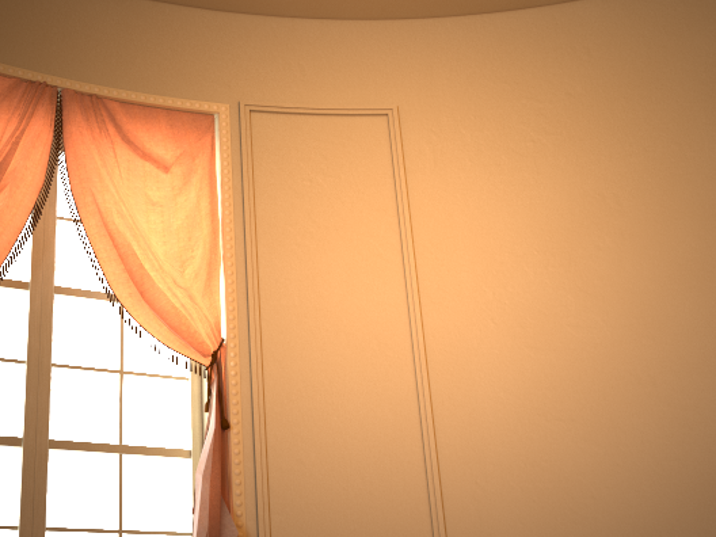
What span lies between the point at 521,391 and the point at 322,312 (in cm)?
86

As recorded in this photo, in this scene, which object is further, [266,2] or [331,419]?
[266,2]

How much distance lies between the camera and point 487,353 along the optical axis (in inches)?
191

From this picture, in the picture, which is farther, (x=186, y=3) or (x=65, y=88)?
(x=186, y=3)

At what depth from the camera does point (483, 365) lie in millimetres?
4821

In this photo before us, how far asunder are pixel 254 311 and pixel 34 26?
4.88 ft

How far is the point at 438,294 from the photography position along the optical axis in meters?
4.95

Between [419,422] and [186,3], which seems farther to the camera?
[186,3]

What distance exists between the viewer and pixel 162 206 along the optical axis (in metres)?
4.87

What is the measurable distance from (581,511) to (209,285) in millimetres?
1686

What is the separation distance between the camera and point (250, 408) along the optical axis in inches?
181

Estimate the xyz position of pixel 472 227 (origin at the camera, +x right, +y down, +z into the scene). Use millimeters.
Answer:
(486, -176, 5083)

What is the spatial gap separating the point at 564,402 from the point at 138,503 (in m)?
1.68

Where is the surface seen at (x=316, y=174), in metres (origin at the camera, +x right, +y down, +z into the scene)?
(-0.18, -0.40, 5.13)

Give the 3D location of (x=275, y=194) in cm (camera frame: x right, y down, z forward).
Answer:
(-34, -31, 504)

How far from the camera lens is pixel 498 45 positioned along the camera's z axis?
17.9 feet

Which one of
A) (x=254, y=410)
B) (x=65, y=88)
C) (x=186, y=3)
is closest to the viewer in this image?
(x=254, y=410)

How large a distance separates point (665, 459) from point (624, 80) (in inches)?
67.3

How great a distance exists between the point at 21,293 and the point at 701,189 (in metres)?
2.78

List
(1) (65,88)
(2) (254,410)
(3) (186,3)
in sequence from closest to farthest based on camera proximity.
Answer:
(2) (254,410) → (1) (65,88) → (3) (186,3)

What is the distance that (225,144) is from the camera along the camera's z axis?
508 centimetres

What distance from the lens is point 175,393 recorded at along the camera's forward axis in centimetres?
480

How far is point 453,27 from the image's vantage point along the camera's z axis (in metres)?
5.52
